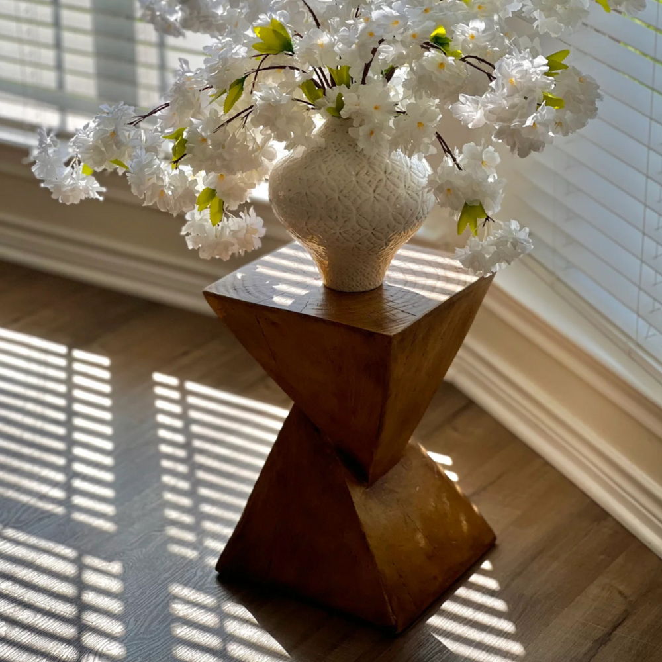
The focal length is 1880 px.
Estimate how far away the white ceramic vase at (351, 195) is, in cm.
259.0
